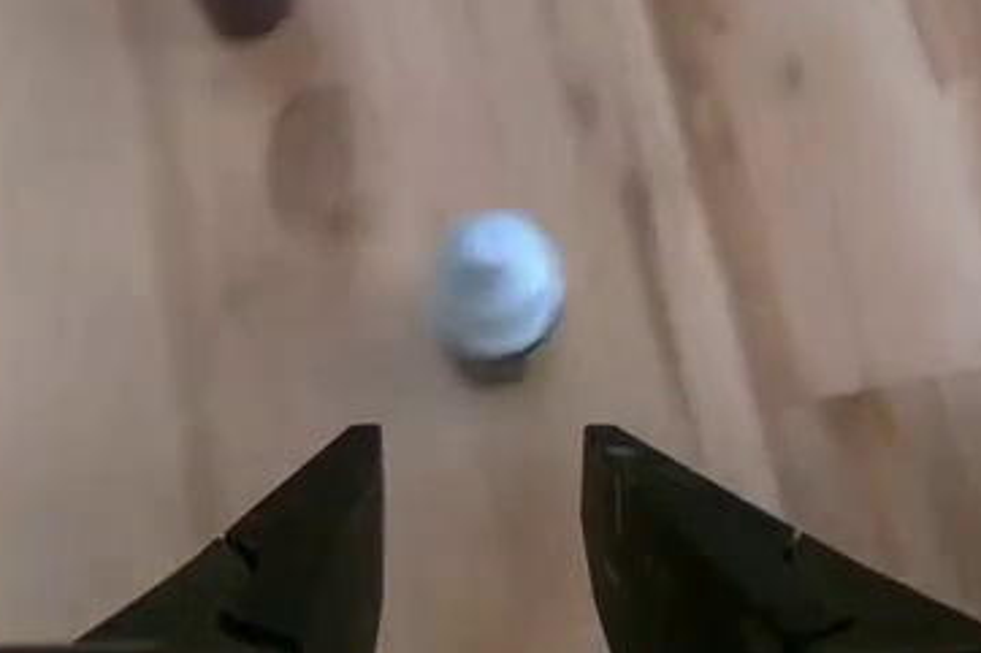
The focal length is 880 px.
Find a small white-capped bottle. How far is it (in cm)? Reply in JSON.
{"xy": [497, 288], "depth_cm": 10.8}
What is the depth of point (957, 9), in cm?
15.5
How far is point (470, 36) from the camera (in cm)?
16.4
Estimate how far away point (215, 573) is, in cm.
6.8
